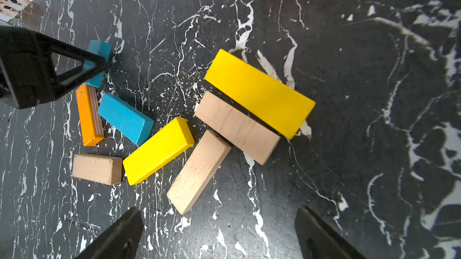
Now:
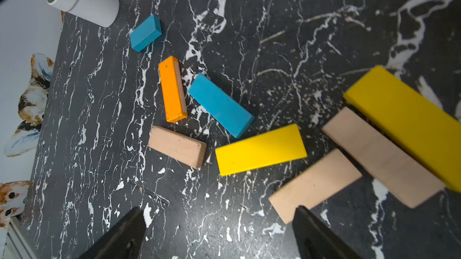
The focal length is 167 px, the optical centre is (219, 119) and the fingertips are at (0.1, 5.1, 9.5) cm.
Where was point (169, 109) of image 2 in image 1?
[85, 133]
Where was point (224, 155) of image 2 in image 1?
[129, 164]
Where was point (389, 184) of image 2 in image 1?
[244, 148]
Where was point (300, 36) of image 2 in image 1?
[176, 39]
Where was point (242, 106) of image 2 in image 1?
[143, 114]
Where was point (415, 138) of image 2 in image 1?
[252, 101]
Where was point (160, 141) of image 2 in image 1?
[81, 167]
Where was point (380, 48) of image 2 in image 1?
[229, 35]
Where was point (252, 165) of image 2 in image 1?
[152, 166]
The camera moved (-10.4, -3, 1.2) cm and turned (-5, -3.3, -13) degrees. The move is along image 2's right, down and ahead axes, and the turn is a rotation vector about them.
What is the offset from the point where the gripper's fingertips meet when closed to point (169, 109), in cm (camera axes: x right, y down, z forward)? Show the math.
Same point in image 1: (85, 133)
Lens distortion: small
Without the rotation = (85, 133) rotated by (5, 3.3, 13) degrees = (101, 90)
Shift in x = 101 - 169 = -68 px
Pixels from centre = 101 - 219 = -118 px
Depth = (focal length · move right - pixels from centre · move ahead) / shift = (167 · (-10.4) - (-118) · 1.2) / (-68) = (-1736.8 - (-141.6)) / (-68) = -1595.2 / (-68) = 23.5 cm
Right of the camera = (x - centre x) · depth / focal length = (169 - 219) · 23.5 / 167 = -7.0 cm
Down from the camera = (y - centre y) · depth / focal length = (109 - 119) · 23.5 / 167 = -1.4 cm
Offset = (right, down, depth) - fingertips = (-7.0, -1.4, 23.5) - (0.1, 5.1, 9.5) = (-7.1, -6.5, 14.0) cm
If I closed now, would that point be between the fingertips? no
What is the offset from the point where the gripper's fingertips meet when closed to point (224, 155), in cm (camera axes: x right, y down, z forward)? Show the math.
Same point in image 1: (129, 164)
Lens distortion: small
Without the rotation = (129, 164) rotated by (5, 3.3, 13) degrees = (136, 128)
Shift in x = 136 - 224 = -88 px
Pixels from centre = 136 - 219 = -83 px
Depth = (focal length · move right - pixels from centre · move ahead) / shift = (167 · (-10.4) - (-83) · 1.2) / (-88) = (-1736.8 - (-99.6)) / (-88) = -1637.2 / (-88) = 18.6 cm
Right of the camera ≈ 0.5 cm
Down from the camera ≈ 3.8 cm
Offset = (right, down, depth) - fingertips = (0.5, 3.8, 18.6) - (0.1, 5.1, 9.5) = (0.4, -1.3, 9.1) cm
If I closed now, would that point be between the fingertips? no
